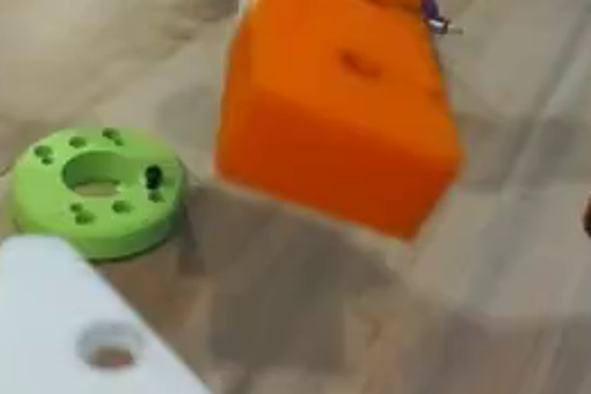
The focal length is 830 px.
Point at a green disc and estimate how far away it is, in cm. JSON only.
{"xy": [96, 192], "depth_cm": 43.4}
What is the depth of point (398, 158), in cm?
13.1
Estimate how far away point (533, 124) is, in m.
0.517
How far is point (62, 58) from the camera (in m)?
0.549
